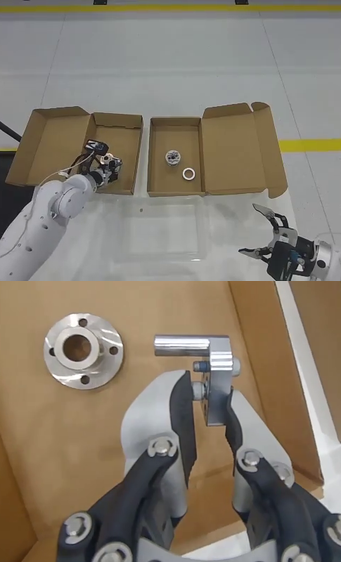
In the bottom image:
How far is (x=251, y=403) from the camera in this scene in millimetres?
212

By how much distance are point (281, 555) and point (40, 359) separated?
202 millimetres

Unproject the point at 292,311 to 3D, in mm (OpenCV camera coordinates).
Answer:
(106, -96, 207)

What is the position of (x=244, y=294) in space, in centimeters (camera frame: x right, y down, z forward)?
(5.5, -9.6, 18.2)

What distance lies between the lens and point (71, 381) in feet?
0.642

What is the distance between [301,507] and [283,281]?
204mm

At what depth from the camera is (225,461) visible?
0.713 ft

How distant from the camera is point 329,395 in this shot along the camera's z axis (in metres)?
0.209

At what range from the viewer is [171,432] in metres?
0.101

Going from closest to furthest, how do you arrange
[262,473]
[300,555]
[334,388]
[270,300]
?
[300,555] → [262,473] → [270,300] → [334,388]

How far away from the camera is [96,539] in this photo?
0.080 metres

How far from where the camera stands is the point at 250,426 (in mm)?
105

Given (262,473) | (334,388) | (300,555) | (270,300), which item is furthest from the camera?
(334,388)

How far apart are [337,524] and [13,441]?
21.1 centimetres

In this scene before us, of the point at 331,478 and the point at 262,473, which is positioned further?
the point at 331,478

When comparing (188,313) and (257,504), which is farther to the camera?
(188,313)

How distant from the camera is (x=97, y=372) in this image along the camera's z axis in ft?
0.644

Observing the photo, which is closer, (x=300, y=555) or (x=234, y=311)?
(x=300, y=555)

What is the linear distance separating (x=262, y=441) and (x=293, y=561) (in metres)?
0.044

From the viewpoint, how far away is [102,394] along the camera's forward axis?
0.667 feet

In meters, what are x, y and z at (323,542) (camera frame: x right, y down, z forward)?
(0.042, 0.034, 0.070)

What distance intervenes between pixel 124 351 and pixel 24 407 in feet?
0.283

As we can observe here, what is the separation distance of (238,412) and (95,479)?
0.142m
